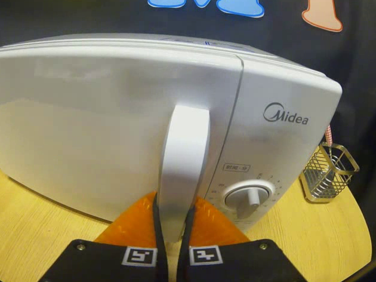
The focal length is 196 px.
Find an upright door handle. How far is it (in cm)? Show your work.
Pixel: (184, 159)
Edges: (161, 170), (200, 179)
Size in pixels = √((200 - 161)² + (179 - 170)²) = 40 px
Physical size ≈ 2.0 cm
Depth = focal length · physical size / size in pixels = 196 · 2.0 / 40 = 9.8 cm
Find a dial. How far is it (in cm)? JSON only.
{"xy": [247, 195], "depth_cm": 13.0}
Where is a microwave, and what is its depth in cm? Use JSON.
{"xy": [120, 129], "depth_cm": 12.2}
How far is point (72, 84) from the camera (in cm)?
11.1
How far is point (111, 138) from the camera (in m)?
0.128
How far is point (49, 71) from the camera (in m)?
0.109
